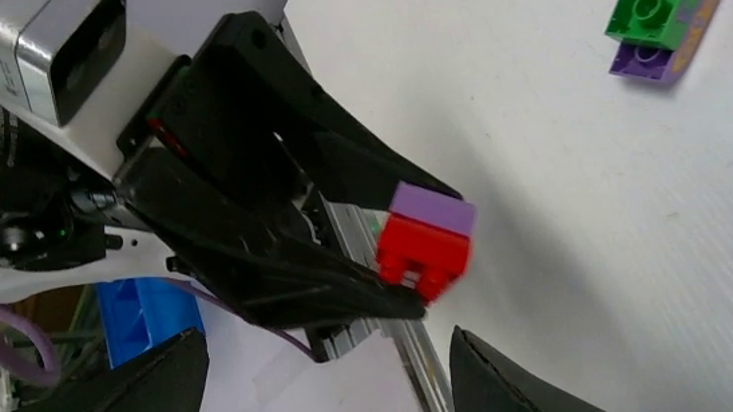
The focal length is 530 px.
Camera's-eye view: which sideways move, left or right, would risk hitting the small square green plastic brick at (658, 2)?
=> right
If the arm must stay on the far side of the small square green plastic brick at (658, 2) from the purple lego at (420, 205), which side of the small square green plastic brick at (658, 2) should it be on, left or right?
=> right
